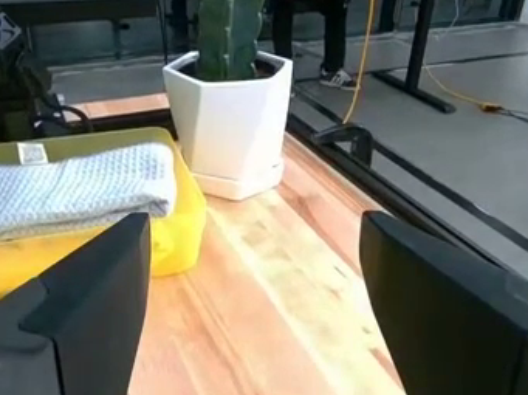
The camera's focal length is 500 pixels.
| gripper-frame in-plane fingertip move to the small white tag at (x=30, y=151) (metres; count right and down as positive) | (-0.191, 0.122) |
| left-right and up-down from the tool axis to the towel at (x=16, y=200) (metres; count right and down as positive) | (-0.176, 0.135) |
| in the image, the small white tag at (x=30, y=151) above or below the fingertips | above |
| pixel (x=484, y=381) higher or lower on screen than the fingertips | lower |
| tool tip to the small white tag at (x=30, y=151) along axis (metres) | 0.366 |
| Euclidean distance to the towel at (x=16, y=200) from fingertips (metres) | 0.360 |
